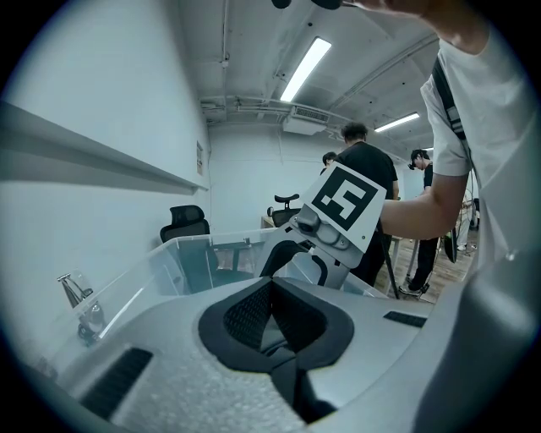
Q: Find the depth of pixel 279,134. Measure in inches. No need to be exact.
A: 109
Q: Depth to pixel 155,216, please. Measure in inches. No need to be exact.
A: 35
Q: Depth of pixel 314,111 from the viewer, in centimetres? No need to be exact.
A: 211
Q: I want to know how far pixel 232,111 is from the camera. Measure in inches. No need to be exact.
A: 84
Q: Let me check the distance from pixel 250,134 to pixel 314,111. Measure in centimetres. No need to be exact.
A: 147
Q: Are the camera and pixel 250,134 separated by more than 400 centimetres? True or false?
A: False
